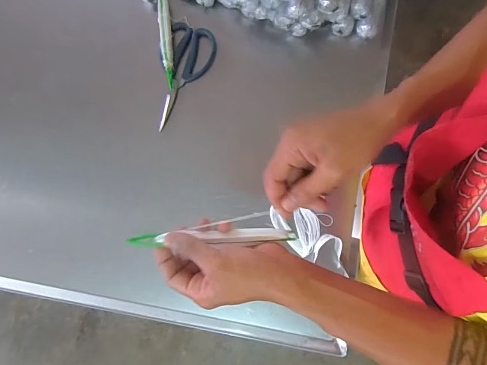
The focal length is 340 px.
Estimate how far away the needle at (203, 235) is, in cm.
35.7
